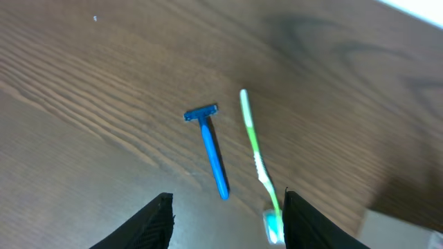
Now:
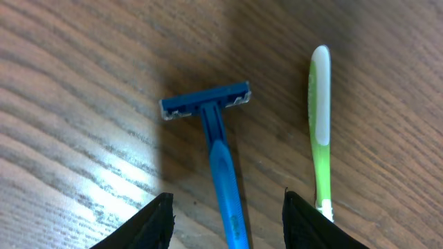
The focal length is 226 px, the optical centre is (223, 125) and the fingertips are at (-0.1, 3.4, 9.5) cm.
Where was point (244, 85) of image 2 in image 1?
[213, 106]
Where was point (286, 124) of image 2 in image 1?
[235, 122]
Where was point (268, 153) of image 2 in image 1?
[229, 135]
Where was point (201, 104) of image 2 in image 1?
[197, 114]
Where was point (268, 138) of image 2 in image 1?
[227, 128]
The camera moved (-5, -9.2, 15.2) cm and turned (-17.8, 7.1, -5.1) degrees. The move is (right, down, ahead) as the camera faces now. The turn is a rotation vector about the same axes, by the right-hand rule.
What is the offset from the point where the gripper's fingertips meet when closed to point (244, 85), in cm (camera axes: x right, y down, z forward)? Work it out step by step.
Same point in image 1: (213, 106)
Lens distortion: small
Corrected for the turn = (213, 106) rotated by (17.8, -7.1, 5.1) degrees = (188, 28)
Parallax in y = 28 − 85 = -57 px
Pixels from centre = 28 − 125 = -97 px
Depth = (focal length × move down − pixels from centre × move ahead) / parallax = (226 × (-9.2) − (-97) × 15.2) / (-57) = (-2079.2 − (-1474.4)) / (-57) = -604.8 / (-57) = 10.6 cm
Right of the camera = (x − centre x) × depth / focal length = (244 − 223) × 10.6 / 226 = 1.0 cm
Down from the camera = (y − centre y) × depth / focal length = (85 − 125) × 10.6 / 226 = -1.9 cm
Offset = (right, down, depth) − fingertips = (1.0, -1.9, 10.6) − (-0.1, 3.4, 9.5) = (1.1, -5.3, 1.1) cm
Would the fingertips close on that exact spot? no
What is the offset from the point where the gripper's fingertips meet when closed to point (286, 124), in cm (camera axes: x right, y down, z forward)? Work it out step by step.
Same point in image 1: (235, 122)
Lens distortion: small
Corrected for the turn = (235, 122) rotated by (17.8, -7.1, 5.1) degrees = (210, 49)
Parallax in x = 210 − 286 = -76 px
Pixels from centre = 210 − 223 = -13 px
Depth = (focal length × move right − pixels from centre × move ahead) / parallax = (226 × (-5) − (-13) × 15.2) / (-76) = (-1130 − (-197.6)) / (-76) = -932.4 / (-76) = 12.3 cm
Right of the camera = (x − centre x) × depth / focal length = (286 − 223) × 12.3 / 226 = 3.4 cm
Down from the camera = (y − centre y) × depth / focal length = (124 − 125) × 12.3 / 226 = -0.1 cm
Offset = (right, down, depth) − fingertips = (3.4, -0.1, 12.3) − (-0.1, 3.4, 9.5) = (3.5, -3.5, 2.8) cm
Would the fingertips close on that exact spot? no
